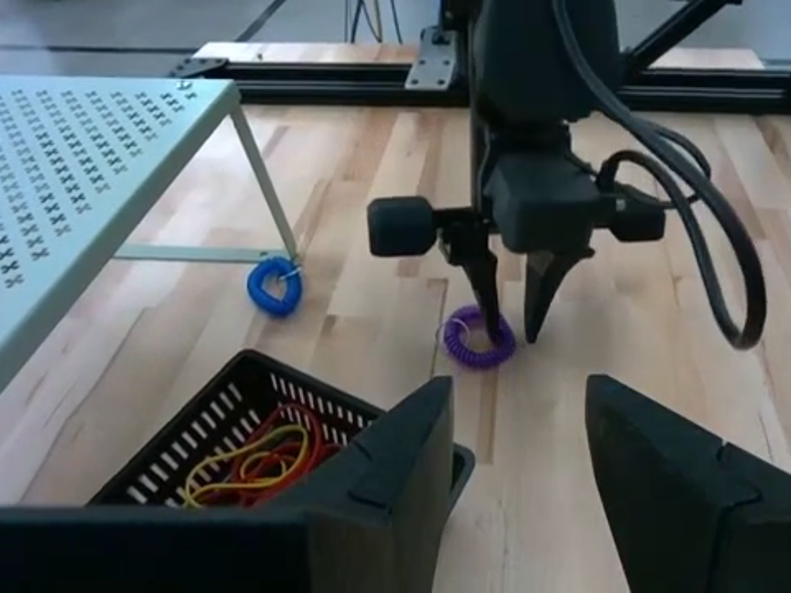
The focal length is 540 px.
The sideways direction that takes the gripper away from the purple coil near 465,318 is right.
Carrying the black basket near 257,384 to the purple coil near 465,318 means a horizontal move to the right in the frame.
